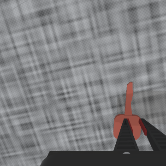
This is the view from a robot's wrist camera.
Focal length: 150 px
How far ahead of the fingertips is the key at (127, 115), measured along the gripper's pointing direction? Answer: Around 0.009 m forward.
